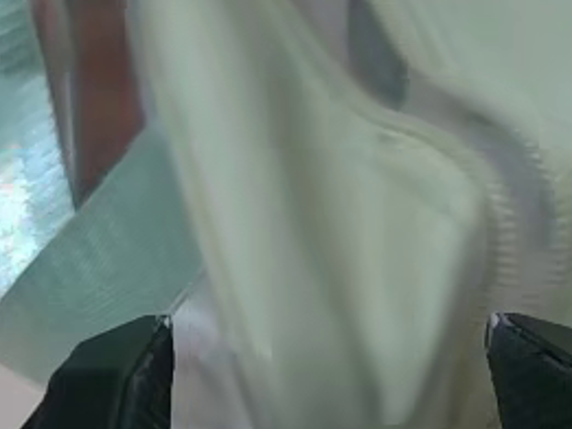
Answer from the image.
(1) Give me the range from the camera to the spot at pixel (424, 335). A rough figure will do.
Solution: 10 centimetres
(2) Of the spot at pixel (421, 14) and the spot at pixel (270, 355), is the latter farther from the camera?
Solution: no
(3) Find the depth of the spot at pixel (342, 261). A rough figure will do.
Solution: 10 centimetres
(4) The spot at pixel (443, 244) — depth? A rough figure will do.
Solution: 10 centimetres
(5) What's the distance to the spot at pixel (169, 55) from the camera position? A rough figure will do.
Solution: 11 centimetres
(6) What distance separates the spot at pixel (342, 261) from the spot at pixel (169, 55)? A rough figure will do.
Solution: 3 centimetres
